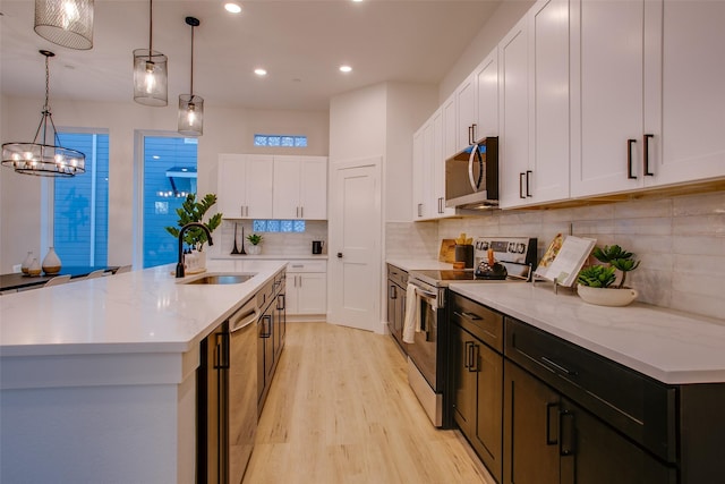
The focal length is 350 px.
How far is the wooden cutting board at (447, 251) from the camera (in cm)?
389.8
